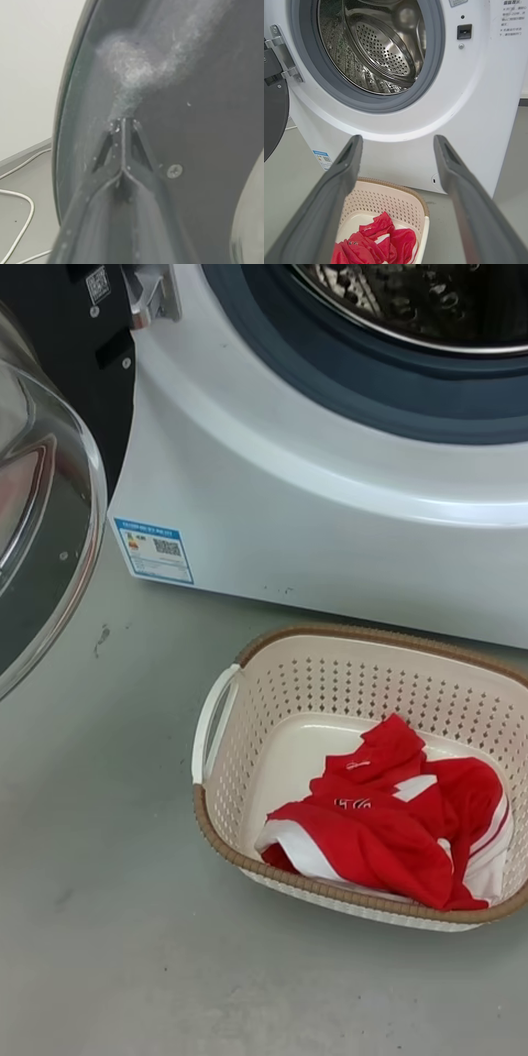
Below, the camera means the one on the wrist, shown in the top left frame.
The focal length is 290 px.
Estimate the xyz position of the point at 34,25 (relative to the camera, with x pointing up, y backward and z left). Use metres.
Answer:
(0.318, -0.834, 0.293)

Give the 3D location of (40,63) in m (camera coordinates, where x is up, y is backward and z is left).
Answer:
(0.217, -0.906, 0.294)

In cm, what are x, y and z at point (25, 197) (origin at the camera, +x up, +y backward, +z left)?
(-21.2, -95.2, 34.9)

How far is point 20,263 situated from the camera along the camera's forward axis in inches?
29.92

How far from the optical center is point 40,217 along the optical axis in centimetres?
87.3

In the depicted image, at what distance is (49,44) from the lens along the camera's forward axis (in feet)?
2.89

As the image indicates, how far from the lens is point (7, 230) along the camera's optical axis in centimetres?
84.9

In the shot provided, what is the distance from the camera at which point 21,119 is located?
3.155 ft

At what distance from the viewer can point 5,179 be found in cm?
103.9

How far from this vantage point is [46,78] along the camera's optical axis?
921 mm

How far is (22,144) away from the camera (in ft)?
3.31

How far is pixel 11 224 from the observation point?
870 millimetres
